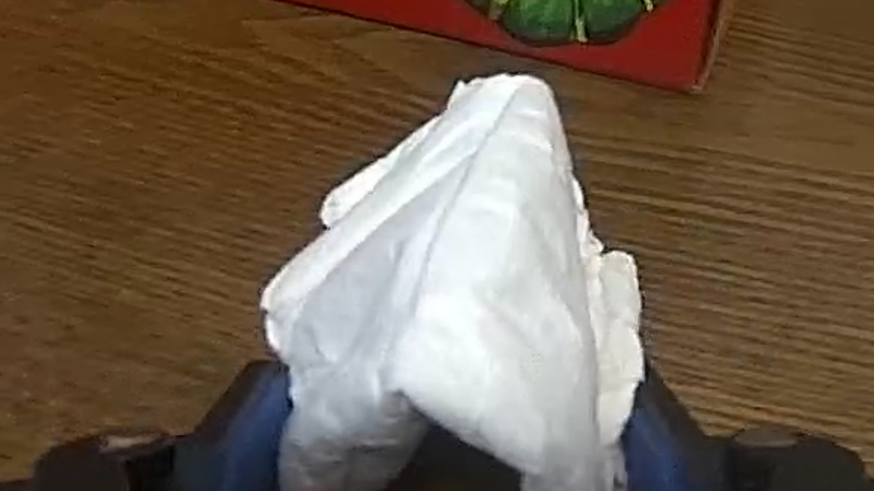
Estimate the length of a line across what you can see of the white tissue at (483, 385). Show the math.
Physical span ~ 3.9 cm
Endpoints: (291, 394), (640, 378)
Apparent span = sqrt((640 - 291)**2 + (394 - 378)**2) = 349 px
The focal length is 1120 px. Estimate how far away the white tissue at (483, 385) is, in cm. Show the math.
Distance from the camera = focal length * physical span / apparent span = 1120 * 3.9 / 349 = 12.5 cm
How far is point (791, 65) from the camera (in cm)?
26.6
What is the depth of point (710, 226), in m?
0.216
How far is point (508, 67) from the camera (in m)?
0.259
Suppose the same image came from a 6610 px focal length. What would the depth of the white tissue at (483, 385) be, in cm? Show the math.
Distance from the camera = focal length * physical span / apparent span = 6610 * 3.9 / 349 = 73.9 cm
